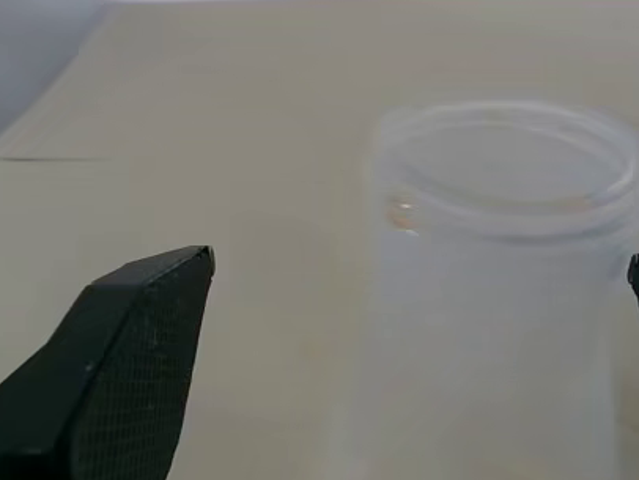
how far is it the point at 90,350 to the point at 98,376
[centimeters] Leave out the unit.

0.4

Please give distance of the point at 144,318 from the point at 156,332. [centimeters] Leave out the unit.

0.4

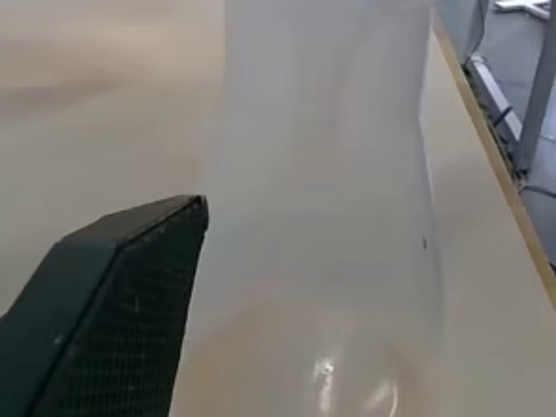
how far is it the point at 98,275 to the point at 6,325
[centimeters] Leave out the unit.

0.9

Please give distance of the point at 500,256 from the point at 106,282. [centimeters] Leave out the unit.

21.9

